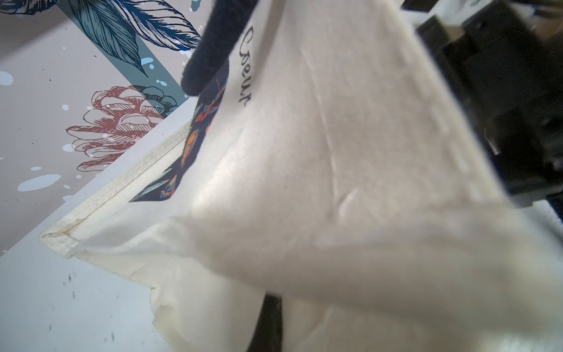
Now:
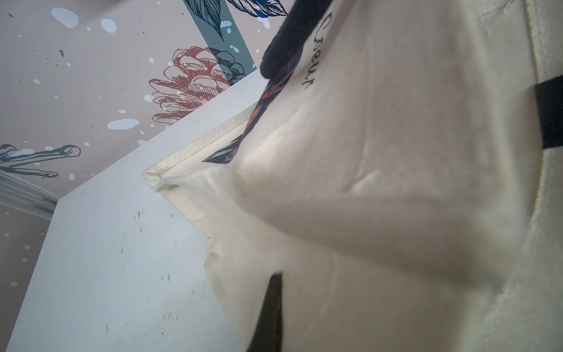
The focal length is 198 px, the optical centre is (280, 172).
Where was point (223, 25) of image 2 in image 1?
[144, 62]
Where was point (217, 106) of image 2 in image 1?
[151, 141]
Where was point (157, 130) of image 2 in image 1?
[85, 181]
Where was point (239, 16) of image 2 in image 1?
[159, 52]
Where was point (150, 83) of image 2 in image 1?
[68, 131]
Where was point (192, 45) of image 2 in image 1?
[113, 85]
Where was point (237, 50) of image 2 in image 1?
[164, 84]
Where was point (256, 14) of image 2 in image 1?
[177, 48]
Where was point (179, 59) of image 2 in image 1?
[99, 101]
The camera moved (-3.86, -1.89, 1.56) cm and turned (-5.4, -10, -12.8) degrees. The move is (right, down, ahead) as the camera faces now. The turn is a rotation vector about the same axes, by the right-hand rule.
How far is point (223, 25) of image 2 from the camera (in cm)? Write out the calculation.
In image 1: (144, 62)
Lens distortion: small, but non-square pixels can throw off triangulation
Depth by eye: about 48.0 cm
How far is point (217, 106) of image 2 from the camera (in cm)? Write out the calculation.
In image 1: (151, 141)
Lens distortion: small
Without the rotation = (151, 141) rotated by (5.4, 10, 12.8) degrees = (204, 103)
Disparity in x = 204 - 217 = -13 px
Pixels from centre = 204 - 280 = -76 px
Depth = (focal length * move right - pixels from centre * move ahead) / disparity = (198 * (-3.86) - (-76) * 1.56) / (-13) = (-764.28 - (-118.56)) / (-13) = -645.72 / (-13) = 49.7 cm
